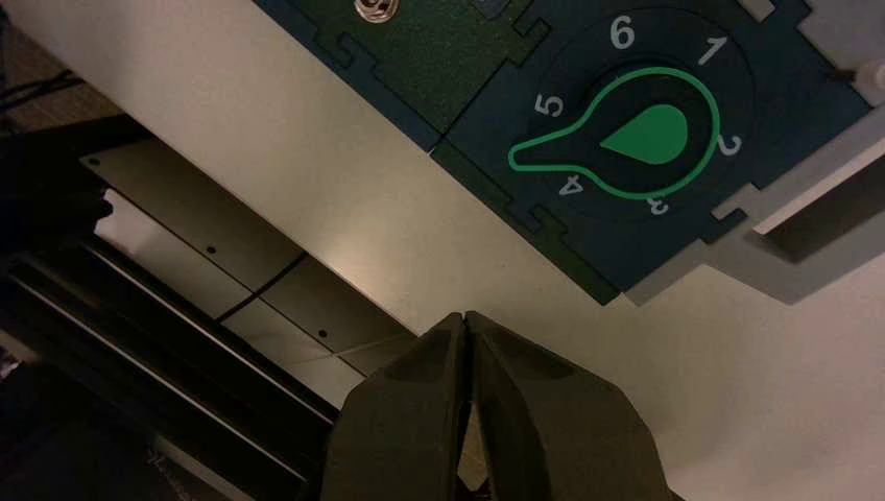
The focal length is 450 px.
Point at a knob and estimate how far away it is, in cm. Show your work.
Position in the image: (625, 141)
Edge pixels: (591, 99), (657, 197)
Size in pixels = √((657 − 591)² + (197 − 99)²) = 118 px
Real size ≈ 3.9 cm
Distance = focal length × real size ÷ size in pixels = 450 × 3.9 ÷ 118 = 14.9 cm
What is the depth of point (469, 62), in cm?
16.1
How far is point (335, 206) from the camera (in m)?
0.303
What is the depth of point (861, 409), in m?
0.282
